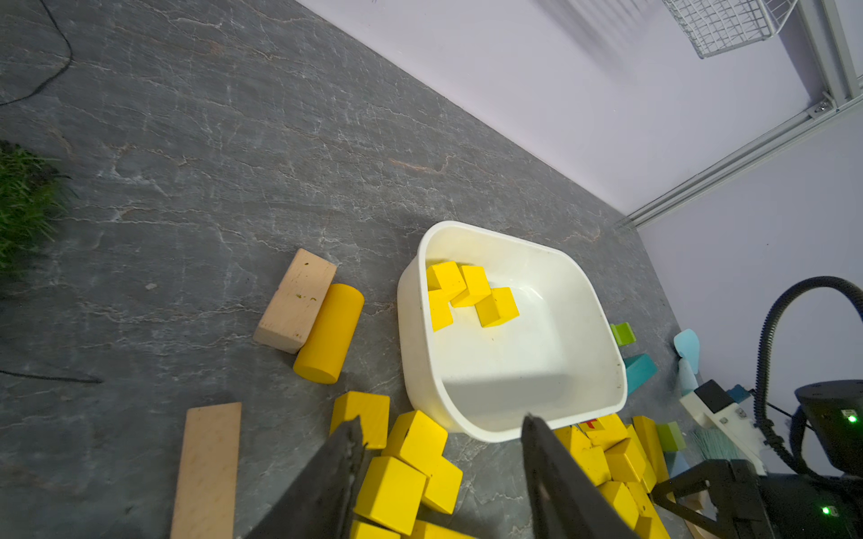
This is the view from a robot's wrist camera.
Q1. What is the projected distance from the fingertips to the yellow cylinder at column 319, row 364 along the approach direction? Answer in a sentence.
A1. Counting only the direction the gripper points, the yellow cylinder at column 319, row 364 is ahead of the jaw tips by 8.3 centimetres.

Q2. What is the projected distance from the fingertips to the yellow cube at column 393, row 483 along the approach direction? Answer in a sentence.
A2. Counting only the direction the gripper points, the yellow cube at column 393, row 483 is ahead of the jaw tips by 4.7 centimetres.

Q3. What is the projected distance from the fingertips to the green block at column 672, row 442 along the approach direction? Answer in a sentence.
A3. Counting only the direction the gripper points, the green block at column 672, row 442 is ahead of the jaw tips by 18.6 centimetres.

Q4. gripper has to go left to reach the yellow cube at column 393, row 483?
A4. Yes

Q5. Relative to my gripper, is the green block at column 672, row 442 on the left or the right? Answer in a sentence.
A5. In the photo, the green block at column 672, row 442 is found to the right of the gripper.

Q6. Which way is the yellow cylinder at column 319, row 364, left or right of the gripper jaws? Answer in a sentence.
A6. The lateral correction needed for the yellow cylinder at column 319, row 364 is to the left.

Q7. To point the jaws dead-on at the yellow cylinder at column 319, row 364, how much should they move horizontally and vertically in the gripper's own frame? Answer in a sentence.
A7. To center the yellow cylinder at column 319, row 364 on the tool axis, the gripper moves 7.4 centimetres left and 5.2 centimetres down.

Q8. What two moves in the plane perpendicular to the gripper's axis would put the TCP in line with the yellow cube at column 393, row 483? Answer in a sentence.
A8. The alignment correction needed for the yellow cube at column 393, row 483 in the gripper's own frame is 2.5 centimetres left and 10.7 centimetres down.

